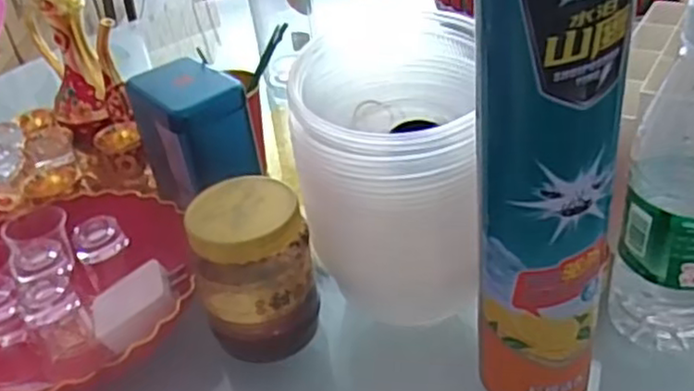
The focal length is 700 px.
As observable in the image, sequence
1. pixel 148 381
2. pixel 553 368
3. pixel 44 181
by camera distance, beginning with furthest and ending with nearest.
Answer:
pixel 44 181 → pixel 148 381 → pixel 553 368

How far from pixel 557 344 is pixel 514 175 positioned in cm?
10.5

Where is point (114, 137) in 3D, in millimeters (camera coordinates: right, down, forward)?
(-214, -53, 646)

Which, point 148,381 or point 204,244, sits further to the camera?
point 148,381

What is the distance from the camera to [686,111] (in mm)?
354

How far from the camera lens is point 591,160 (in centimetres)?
30.7

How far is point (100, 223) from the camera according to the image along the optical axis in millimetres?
490

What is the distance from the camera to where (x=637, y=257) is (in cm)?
40.5

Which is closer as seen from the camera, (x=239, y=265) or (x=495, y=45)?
(x=495, y=45)

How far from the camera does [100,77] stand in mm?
652

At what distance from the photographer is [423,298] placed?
44.4 centimetres

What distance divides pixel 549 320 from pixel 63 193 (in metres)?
0.418

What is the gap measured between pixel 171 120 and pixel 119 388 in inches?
7.21

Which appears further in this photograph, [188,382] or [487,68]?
[188,382]

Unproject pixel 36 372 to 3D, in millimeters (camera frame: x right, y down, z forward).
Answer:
(-212, 120, 479)

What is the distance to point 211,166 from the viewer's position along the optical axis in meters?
0.518

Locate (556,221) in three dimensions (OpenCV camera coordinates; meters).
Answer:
(0.097, 0.012, 0.323)

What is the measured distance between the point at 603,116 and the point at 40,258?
379 millimetres

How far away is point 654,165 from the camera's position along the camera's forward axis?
37.4 centimetres

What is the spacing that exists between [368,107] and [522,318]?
17.9 centimetres

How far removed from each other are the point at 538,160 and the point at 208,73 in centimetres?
29.1

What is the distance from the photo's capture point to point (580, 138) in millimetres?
303

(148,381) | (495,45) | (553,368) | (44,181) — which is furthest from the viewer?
(44,181)
